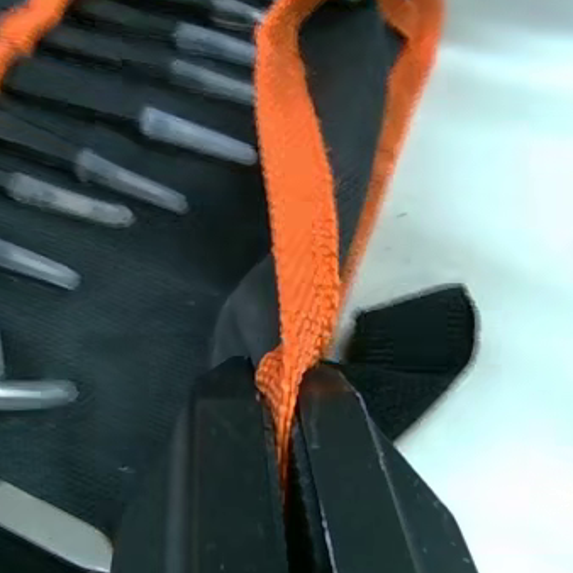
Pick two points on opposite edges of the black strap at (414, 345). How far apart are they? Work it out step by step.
Actual size ≈ 1.9 cm
Edge pixels: (390, 304), (443, 394)
Size in pixels = √((443 - 390)² + (394 - 304)²) = 104 px
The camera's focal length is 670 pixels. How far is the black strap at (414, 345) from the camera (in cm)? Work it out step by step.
Distance = focal length × actual size / size in pixels = 670 × 1.9 / 104 = 12.2 cm
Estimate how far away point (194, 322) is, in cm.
12.9
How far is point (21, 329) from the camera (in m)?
0.130
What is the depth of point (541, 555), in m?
0.110
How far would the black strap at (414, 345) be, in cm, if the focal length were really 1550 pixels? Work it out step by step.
Distance = focal length × actual size / size in pixels = 1550 × 1.9 / 104 = 28.3 cm
